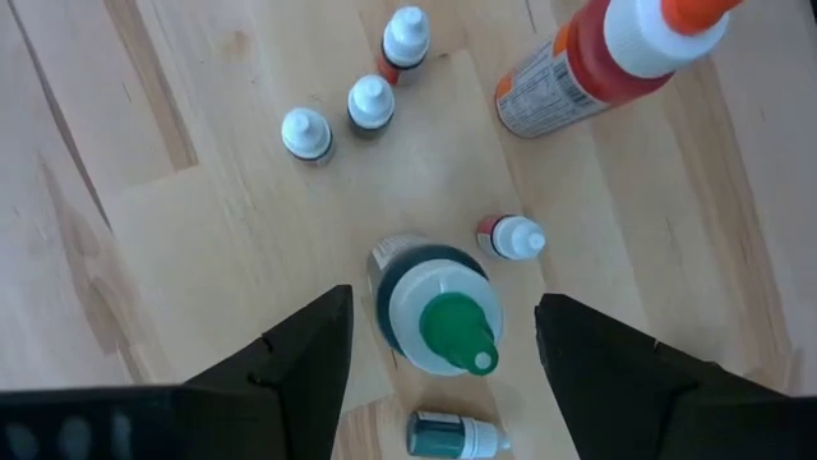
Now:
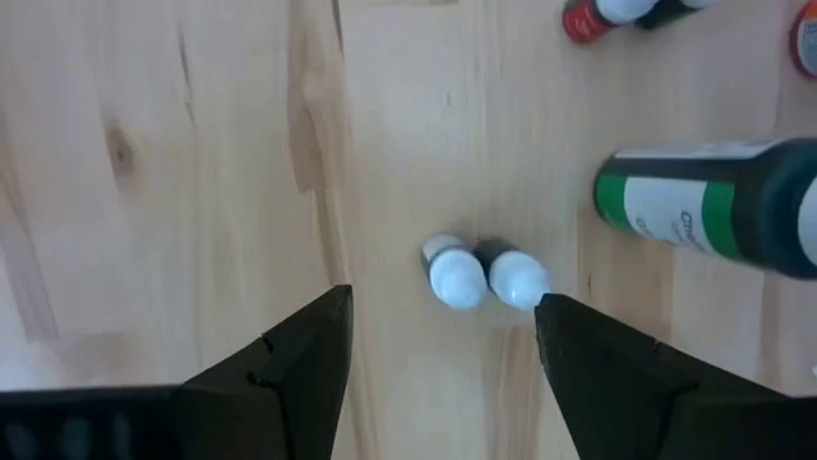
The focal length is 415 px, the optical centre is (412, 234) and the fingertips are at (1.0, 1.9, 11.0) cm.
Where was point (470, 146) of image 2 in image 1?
[246, 273]
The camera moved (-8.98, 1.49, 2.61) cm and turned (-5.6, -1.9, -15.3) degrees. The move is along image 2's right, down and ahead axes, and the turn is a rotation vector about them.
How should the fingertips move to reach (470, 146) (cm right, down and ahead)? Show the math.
Same point in image 1: (246, 273)
Lens distortion: small
With the camera's turn undone = (246, 273) rotated by (5.6, 1.9, 15.3) degrees = (263, 190)
Shift in x = 263 − 470 = -207 px
Pixels from centre = 263 − 412 = -149 px
Depth = (focal length × move right − pixels from centre × move ahead) ÷ shift = (415 × (-8.98) − (-149) × 2.61) ÷ (-207) = (-3726.7 − (-388.89)) ÷ (-207) = -3337.81 ÷ (-207) = 16.1 cm
Right of the camera = (x − centre x) × depth ÷ focal length = (470 − 412) × 16.1 ÷ 415 = 2.3 cm
Down from the camera = (y − centre y) × depth ÷ focal length = (146 − 234) × 16.1 ÷ 415 = -3.4 cm
Offset = (right, down, depth) − fingertips = (2.3, -3.4, 16.1) − (1.0, 1.9, 11.0) = (1.3, -5.3, 5.1) cm
Between the fingers? no
